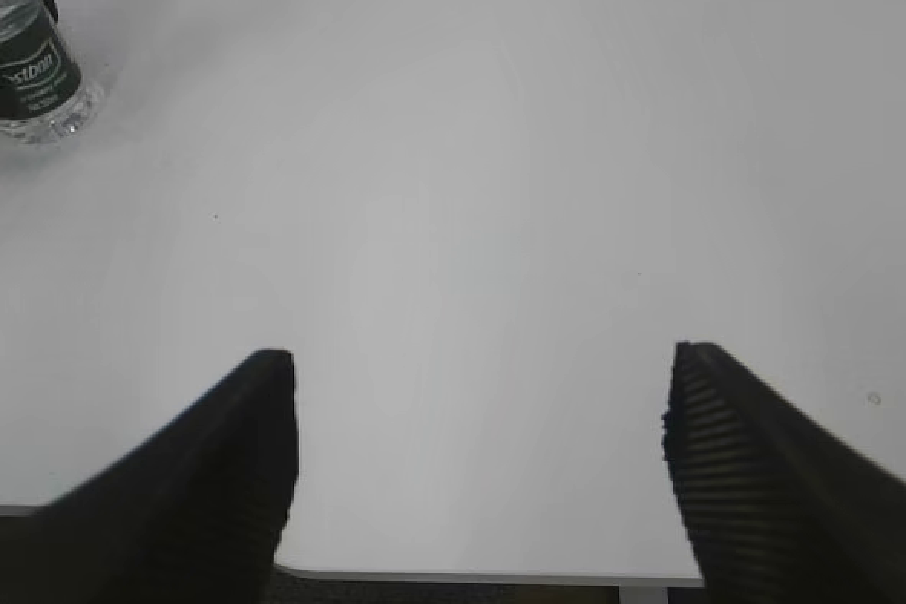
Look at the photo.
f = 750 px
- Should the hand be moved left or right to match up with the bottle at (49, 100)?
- The bottle at (49, 100)? left.
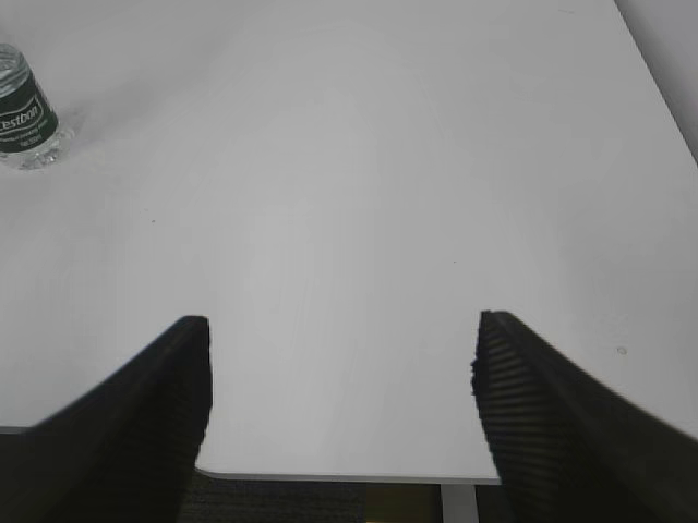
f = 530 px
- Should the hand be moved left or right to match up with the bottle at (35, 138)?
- The bottle at (35, 138)? left.
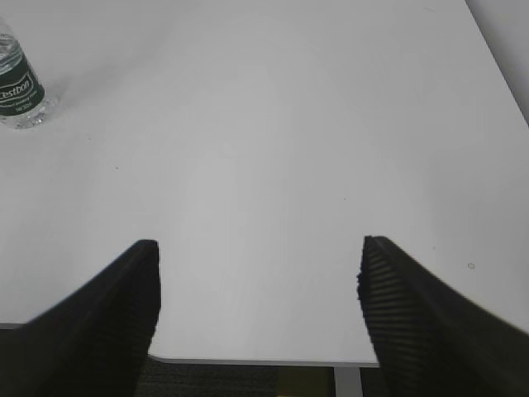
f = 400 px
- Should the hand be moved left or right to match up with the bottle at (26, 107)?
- The bottle at (26, 107)? left.
